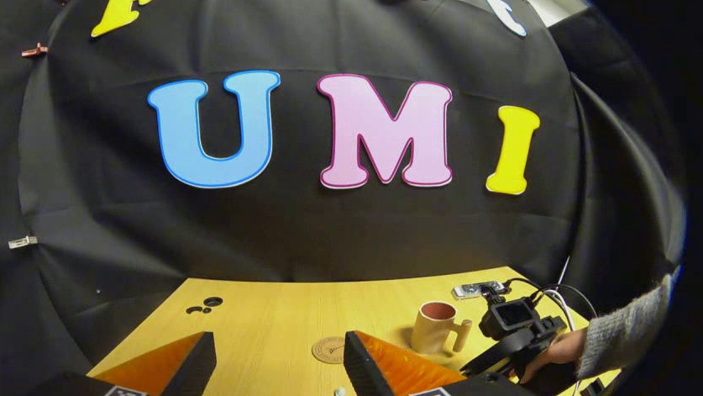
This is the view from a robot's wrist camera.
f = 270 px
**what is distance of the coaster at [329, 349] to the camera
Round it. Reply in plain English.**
The camera is 18 in from the coaster at [329, 349].

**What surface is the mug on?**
It is on a light wooden tabletop.

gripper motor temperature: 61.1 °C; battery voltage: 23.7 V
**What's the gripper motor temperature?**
61.1 °C

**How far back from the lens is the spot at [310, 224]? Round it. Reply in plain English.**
Maybe 27 in.

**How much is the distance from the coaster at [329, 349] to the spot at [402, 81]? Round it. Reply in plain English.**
My estimate is 28 in.

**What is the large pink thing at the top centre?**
A letter M

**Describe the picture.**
A wide-angle view shows a gripper with orange fingers over a light wooden table holding a mug and a round coaster, with a hand holding a camera device at the right and colourful letters on a black cloth behind.

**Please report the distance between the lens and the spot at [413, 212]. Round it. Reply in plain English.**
Estimated at 28 in.

